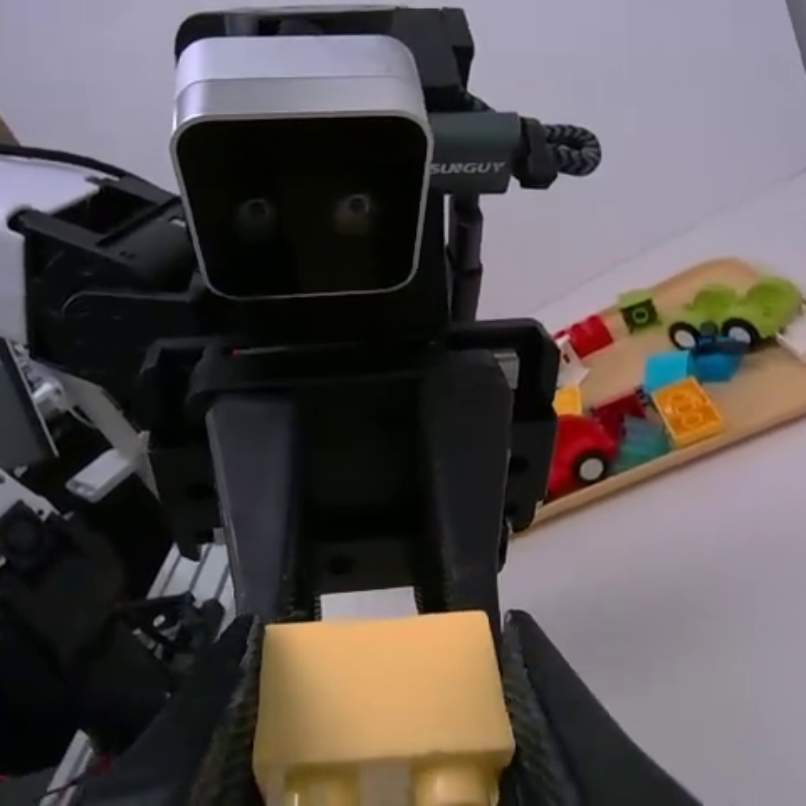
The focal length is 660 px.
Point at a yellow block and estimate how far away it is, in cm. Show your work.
Position in the image: (382, 696)
Edges: (259, 708), (506, 708)
Apparent size = 506 - 259 = 247 px
True size ~ 3.0 cm
Depth = focal length * true size / apparent size = 660 * 3.0 / 247 = 8.0 cm
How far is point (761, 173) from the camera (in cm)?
72.2
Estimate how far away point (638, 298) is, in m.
0.608
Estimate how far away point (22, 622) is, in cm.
36.6
